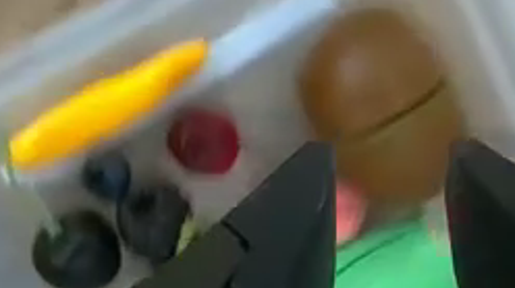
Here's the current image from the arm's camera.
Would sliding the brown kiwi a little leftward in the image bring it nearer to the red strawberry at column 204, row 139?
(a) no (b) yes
(b)
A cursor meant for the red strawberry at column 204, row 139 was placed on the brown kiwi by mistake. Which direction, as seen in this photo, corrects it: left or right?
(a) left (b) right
(a)
